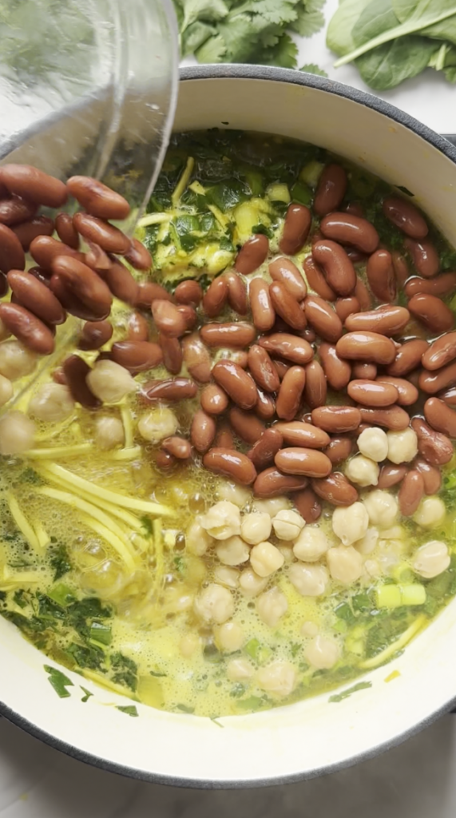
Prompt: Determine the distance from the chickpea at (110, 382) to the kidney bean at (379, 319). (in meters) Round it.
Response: They're about 0.07 meters apart.

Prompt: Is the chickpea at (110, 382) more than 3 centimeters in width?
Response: no

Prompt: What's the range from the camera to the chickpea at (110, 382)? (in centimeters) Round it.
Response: 29 centimeters or so.

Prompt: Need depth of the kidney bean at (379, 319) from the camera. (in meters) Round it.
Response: About 0.30 meters from the camera.

